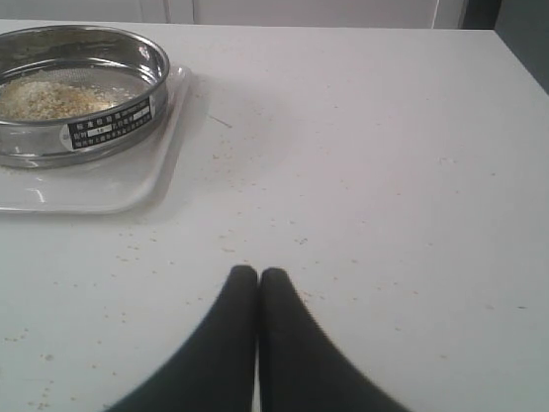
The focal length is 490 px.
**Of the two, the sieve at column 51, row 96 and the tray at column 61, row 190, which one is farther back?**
The sieve.

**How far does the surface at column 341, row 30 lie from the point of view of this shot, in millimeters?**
672 mm.

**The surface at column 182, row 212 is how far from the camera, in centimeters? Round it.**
38 cm.

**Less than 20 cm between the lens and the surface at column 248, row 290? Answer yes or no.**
Yes.

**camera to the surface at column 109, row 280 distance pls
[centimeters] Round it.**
33 cm.

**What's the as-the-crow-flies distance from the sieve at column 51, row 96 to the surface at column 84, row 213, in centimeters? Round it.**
18 cm.

